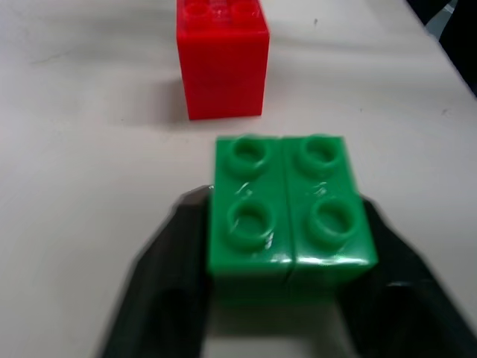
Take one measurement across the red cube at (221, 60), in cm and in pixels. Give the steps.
Actual span: about 3.0 cm
Opposite edges: (179, 60), (267, 60)
Span in the image = 267 - 179 = 88 px
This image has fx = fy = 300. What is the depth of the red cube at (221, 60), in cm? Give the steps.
Depth = focal length * actual span / span in the image = 300 * 3.0 / 88 = 10.2 cm
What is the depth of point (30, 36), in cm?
15.3
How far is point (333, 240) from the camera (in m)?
0.061
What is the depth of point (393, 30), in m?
0.169
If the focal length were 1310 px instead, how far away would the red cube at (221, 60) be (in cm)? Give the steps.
Depth = focal length * actual span / span in the image = 1310 * 3.0 / 88 = 44.7 cm
